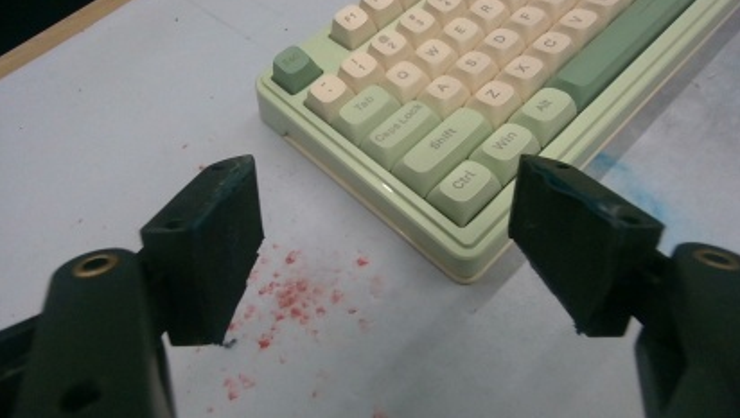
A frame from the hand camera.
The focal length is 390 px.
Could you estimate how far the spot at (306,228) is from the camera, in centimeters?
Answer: 17.8 centimeters
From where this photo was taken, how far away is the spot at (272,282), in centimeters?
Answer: 16.7 centimeters
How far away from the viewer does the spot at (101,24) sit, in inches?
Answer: 12.7 inches
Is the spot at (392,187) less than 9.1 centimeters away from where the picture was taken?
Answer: no
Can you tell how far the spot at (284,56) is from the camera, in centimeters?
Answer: 18.3 centimeters
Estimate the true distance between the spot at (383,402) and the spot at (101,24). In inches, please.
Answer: 14.7 inches
